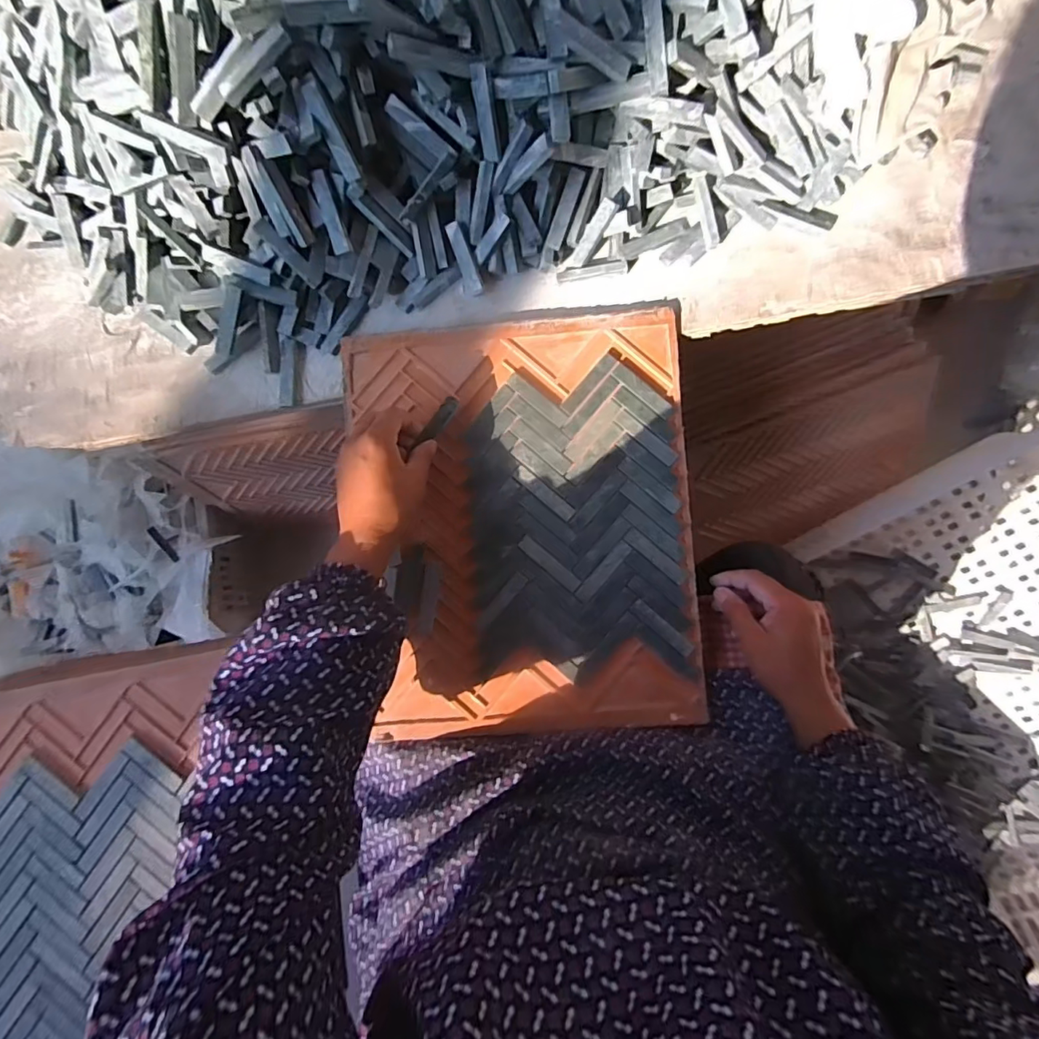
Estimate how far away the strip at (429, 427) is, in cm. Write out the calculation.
Opposite edges: (456, 397), (407, 457)
True size ≈ 6.6 cm
Size in the image = √((456 − 407)² + (457 − 397)²) = 77 px
Focal length ≈ 520 px
Distance = focal length × true size ÷ size in the image = 520 × 6.6 ÷ 77 = 44.6 cm
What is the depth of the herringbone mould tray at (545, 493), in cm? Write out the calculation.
Opposite edges: (509, 319), (536, 731)
True size ≈ 35.9 cm
Size in the image = √((536 − 509)² + (731 − 319)²) = 413 px
Distance = focal length × true size ÷ size in the image = 520 × 35.9 ÷ 413 = 45.2 cm
